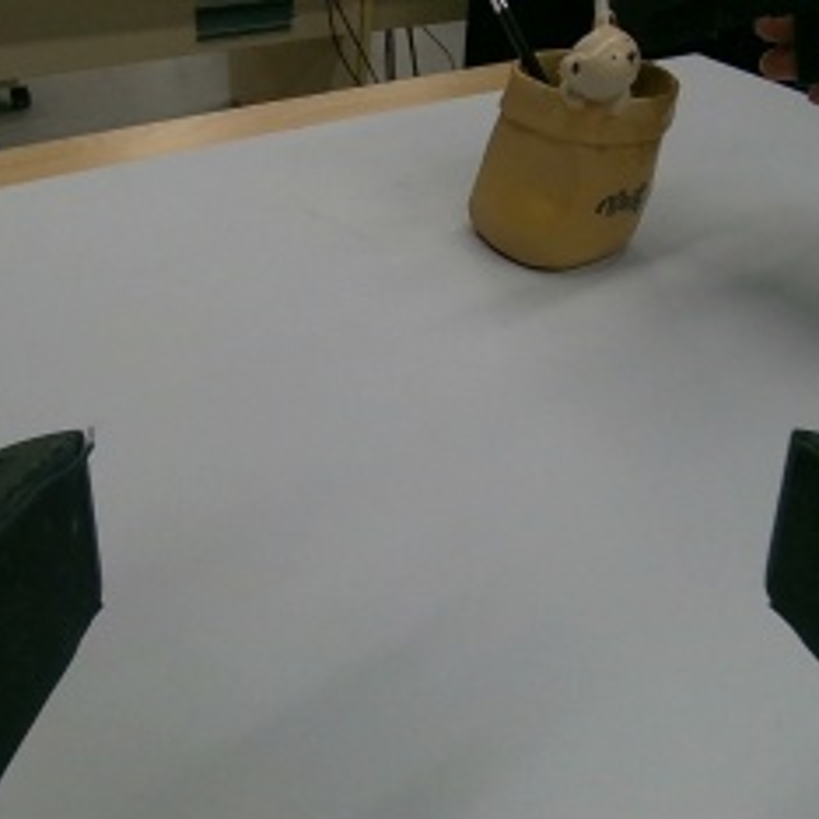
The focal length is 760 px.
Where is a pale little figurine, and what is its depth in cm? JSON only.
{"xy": [603, 61], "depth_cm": 28.7}
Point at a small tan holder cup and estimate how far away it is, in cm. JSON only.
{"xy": [561, 187], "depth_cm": 32.7}
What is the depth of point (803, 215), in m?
0.417
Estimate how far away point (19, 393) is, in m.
0.266
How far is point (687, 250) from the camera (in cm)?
37.9
